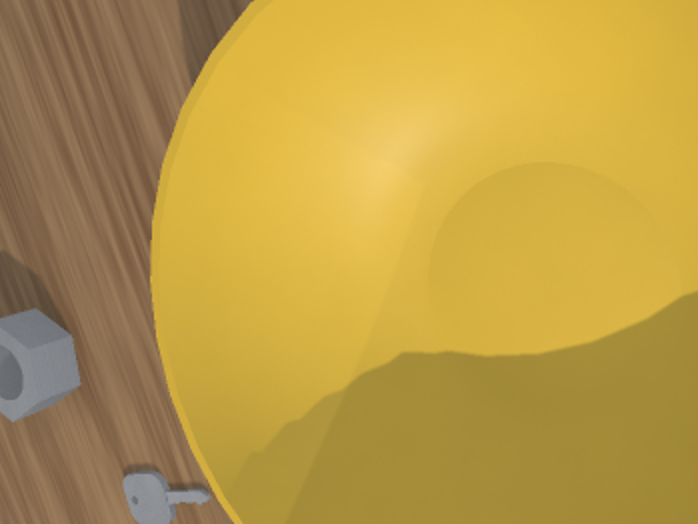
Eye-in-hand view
1. Please compute the straight-line distance between the nut at pixel 37,357 and the bowl at pixel 557,303. Roughly is fine. Tell me briefly.
Somewhere around 22 cm.
2. Camera distance of the nut at pixel 37,357? Roughly is fine. Answer in a sentence.
The camera is 32 cm from the nut at pixel 37,357.
3. Does the key at pixel 157,499 appear deeper in the image than the bowl at pixel 557,303? Reply YES or NO.
YES.
